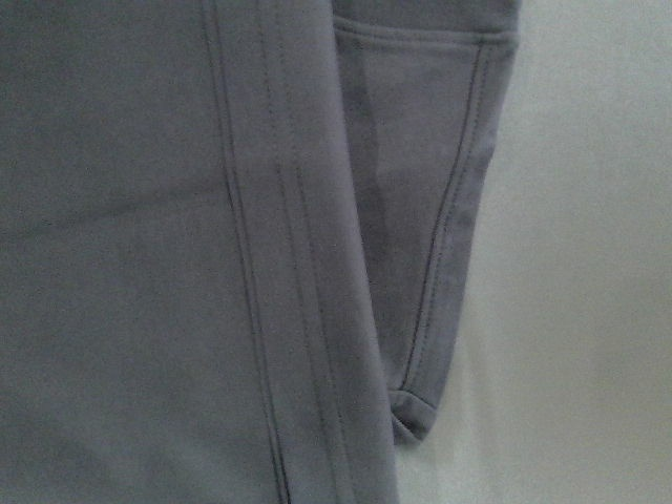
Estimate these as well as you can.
lens-to-pixel (303, 206) distance	6 inches
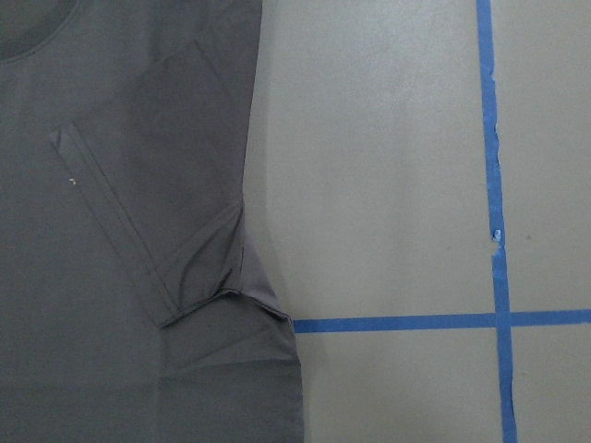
lens-to-pixel (116, 142) distance	13 inches
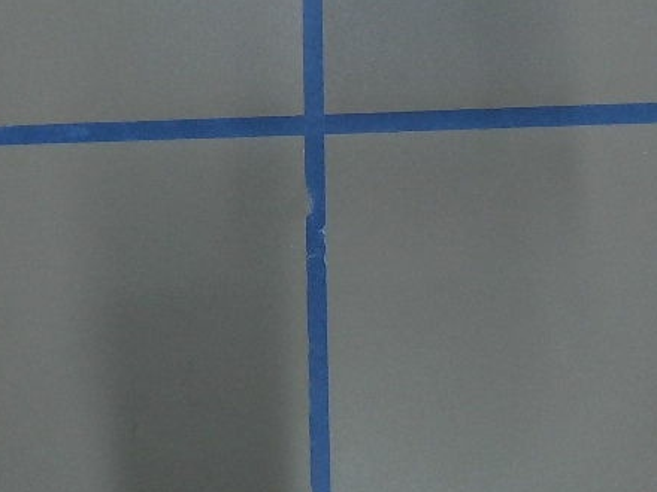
lens-to-pixel (371, 275) distance	14 inches
